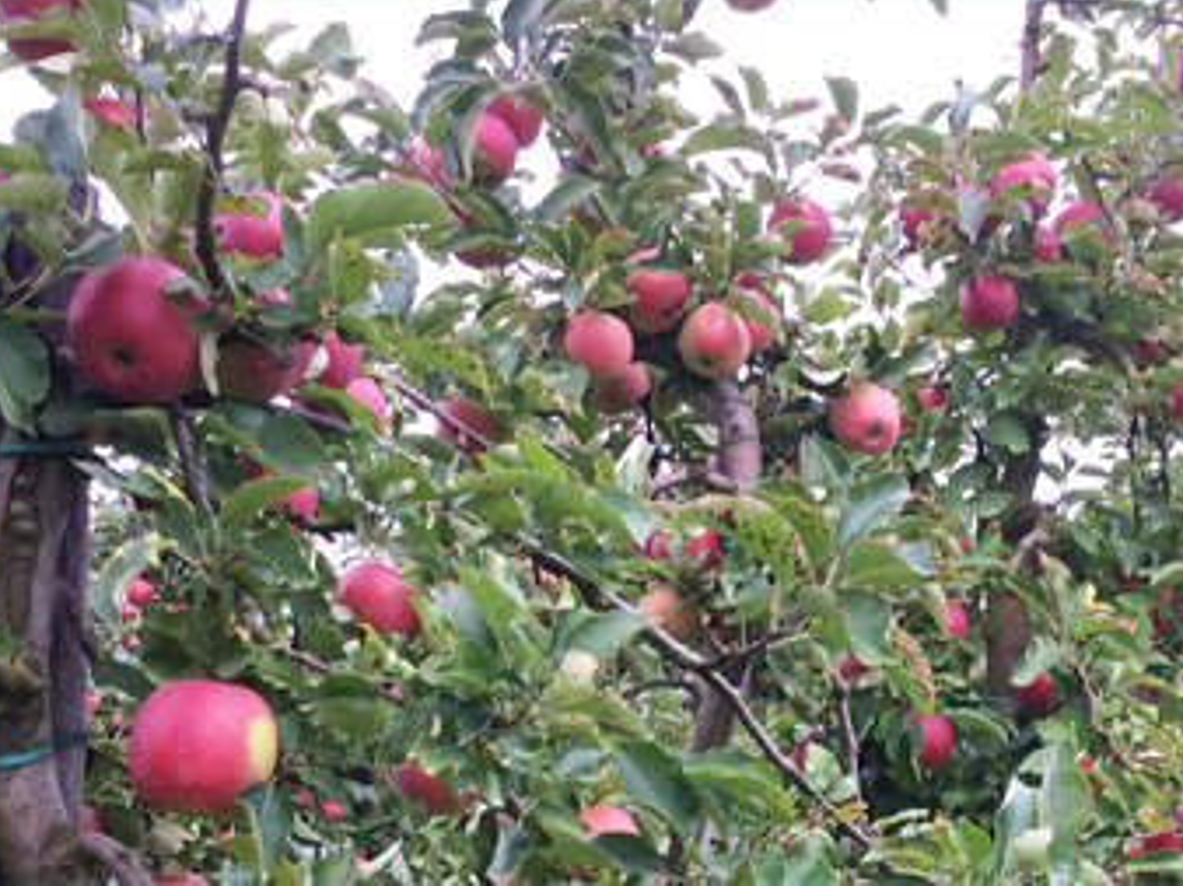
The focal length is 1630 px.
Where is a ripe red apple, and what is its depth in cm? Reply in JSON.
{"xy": [201, 747], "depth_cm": 87.2}
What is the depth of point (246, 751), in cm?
88.3
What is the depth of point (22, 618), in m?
0.893
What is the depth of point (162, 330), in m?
0.851
